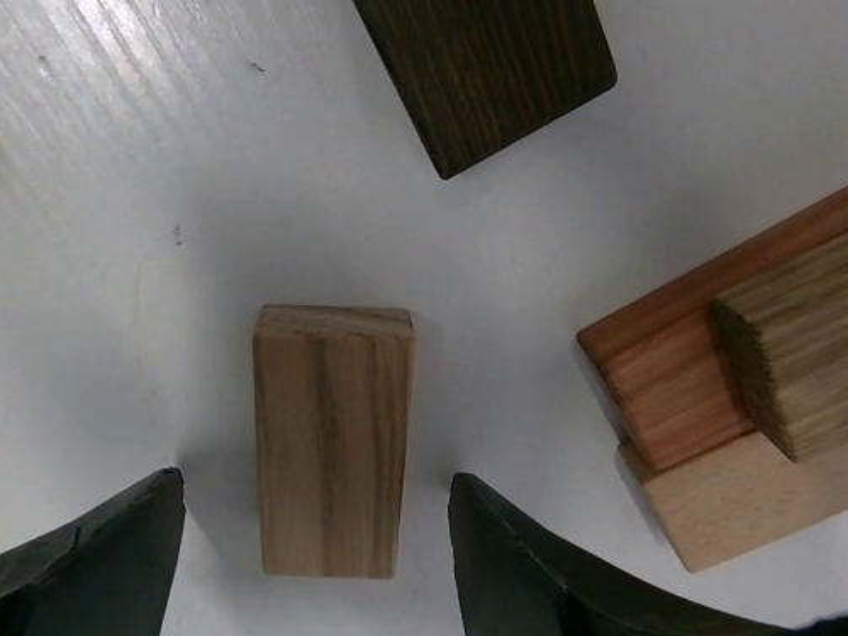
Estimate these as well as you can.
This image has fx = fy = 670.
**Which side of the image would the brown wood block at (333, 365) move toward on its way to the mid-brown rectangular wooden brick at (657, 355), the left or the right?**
Right

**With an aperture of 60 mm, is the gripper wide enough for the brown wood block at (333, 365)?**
Yep

